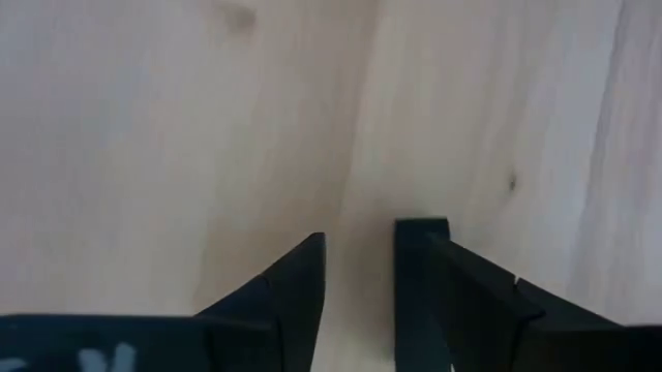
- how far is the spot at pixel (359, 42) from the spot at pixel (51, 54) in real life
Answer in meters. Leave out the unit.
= 0.117
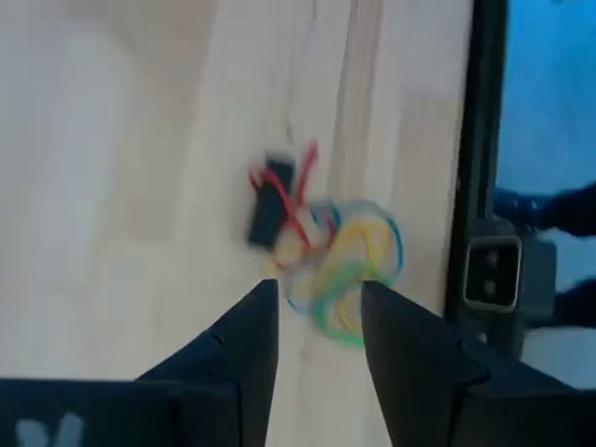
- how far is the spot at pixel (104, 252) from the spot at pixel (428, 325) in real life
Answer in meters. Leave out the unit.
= 0.212
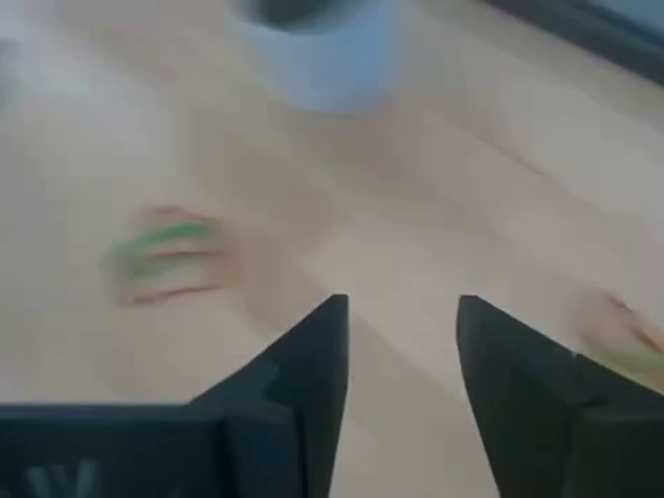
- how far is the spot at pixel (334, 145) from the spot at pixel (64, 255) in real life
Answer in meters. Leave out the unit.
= 0.210
